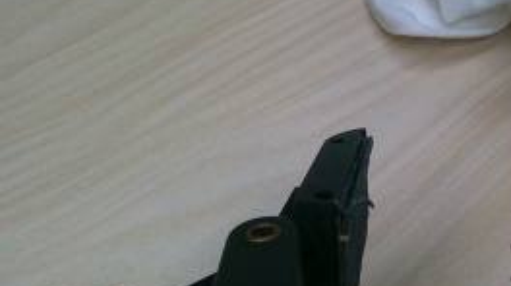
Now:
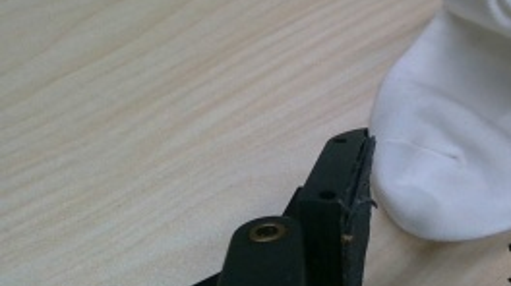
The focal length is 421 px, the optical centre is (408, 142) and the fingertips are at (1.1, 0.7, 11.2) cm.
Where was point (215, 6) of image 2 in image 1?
out of view
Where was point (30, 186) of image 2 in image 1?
[9, 162]
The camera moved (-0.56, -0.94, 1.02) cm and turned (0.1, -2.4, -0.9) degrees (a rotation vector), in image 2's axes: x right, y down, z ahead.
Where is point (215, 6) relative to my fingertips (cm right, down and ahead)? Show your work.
Same point in image 1: out of view, so can't triangulate
Depth by eye ≈ 18.3 cm
Right of the camera = (x − centre x) × depth ÷ focal length = (215 − 408) × 18.3 ÷ 421 = -8.4 cm
Down from the camera = (y − centre y) × depth ÷ focal length = (6 − 142) × 18.3 ÷ 421 = -5.9 cm
From the fingertips = (right, down, depth) − fingertips = (-8.4, -5.9, 18.3) − (1.1, 0.7, 11.2) = (-9.5, -6.6, 7.1) cm
Between the fingers? no
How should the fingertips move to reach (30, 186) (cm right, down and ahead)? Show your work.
Same point in image 1: (9, 162)
Lens distortion: small
With the camera's turn undone = (9, 162) rotated by (-0.1, 2.4, 0.9) degrees = (41, 156)
Disparity in y = 156 − 186 = -30 px
Pixels from centre = 156 − 142 = 14 px
Depth = (focal length × move down − pixels from centre × move ahead) ÷ disparity = (421 × (-0.94) − 14 × 1.02) ÷ (-30) = (-395.74 − 14.28) ÷ (-30) = -410.02 ÷ (-30) = 13.7 cm
Right of the camera ≈ -12.5 cm
Down from the camera ≈ 1.5 cm
From the fingertips = (right, down, depth) − fingertips = (-12.5, 1.5, 13.7) − (1.1, 0.7, 11.2) = (-13.6, 0.8, 2.5) cm
Between the fingers? no
